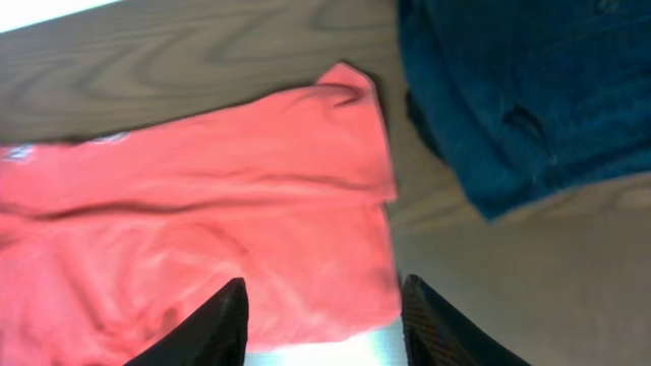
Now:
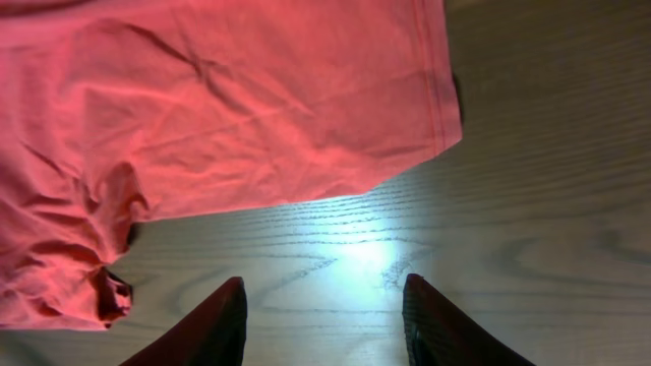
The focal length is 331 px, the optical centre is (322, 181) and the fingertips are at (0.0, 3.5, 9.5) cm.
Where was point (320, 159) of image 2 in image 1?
[311, 317]
